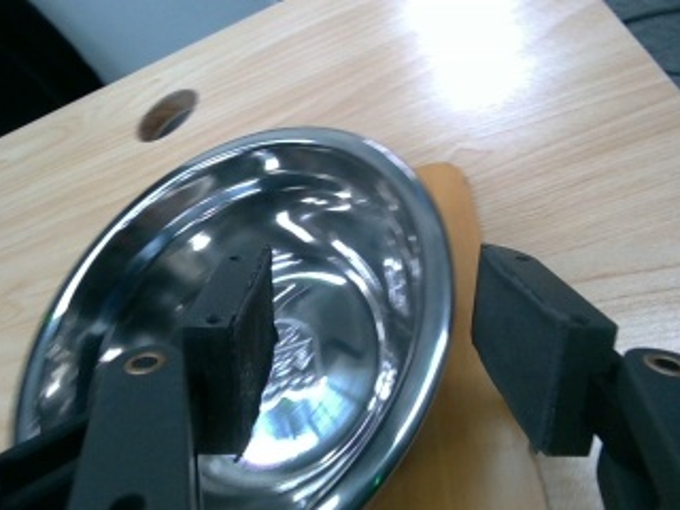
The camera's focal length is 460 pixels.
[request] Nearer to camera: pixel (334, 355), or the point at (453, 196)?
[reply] Pixel (334, 355)
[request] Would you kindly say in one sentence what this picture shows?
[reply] The picture shows a robot gripper's black fingers on either side of the rim of a shiny metal bowl on a wooden table.
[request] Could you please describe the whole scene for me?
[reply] A shiny metal bowl rests on an orange-brown board on a light wood-grain table. Two black gripper fingers reach in from the bottom of the view, one over the bowl and one to the right of its rim. The table has a round hole in it, and bright light reflects off its surface.
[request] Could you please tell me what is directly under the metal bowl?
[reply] An orange-brown board.
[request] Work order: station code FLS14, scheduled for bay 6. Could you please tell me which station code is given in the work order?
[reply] The station code is FLS14.
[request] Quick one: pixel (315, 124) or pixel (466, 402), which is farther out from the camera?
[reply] Pixel (315, 124)
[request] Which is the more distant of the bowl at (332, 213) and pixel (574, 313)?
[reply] The bowl at (332, 213)
